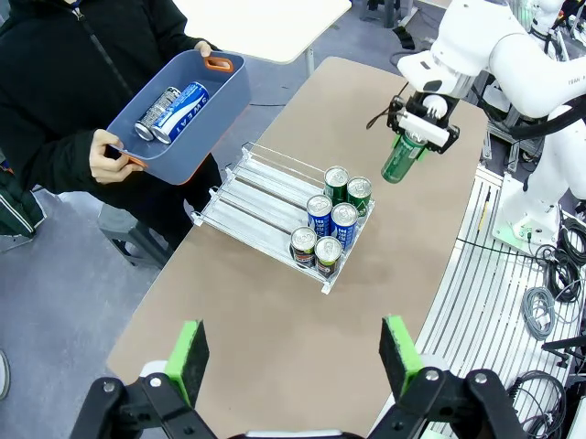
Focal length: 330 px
Prompt: At what distance from the camera does the surface at 58,259 appear? Use centimeters.
Response: 180.2 centimetres.

Prompt: Which one is more in the foreground, the surface at 64,359 or the surface at 516,214?
Response: The surface at 516,214.

Prompt: Check whether the surface at 451,289 lies at a greater depth than the surface at 489,191. True or false?
Response: False.

Prompt: how far is it the surface at 64,359 to the surface at 451,289
Use centimeters.
Response: 201.3 centimetres.

Prompt: Checking: how far is the surface at 59,312 from my camera right now? Use centimeters.
Response: 162.8 centimetres.

Prompt: Check whether the distance from the camera to the surface at 509,237 is below 190 centimetres. True or false?
Response: True.

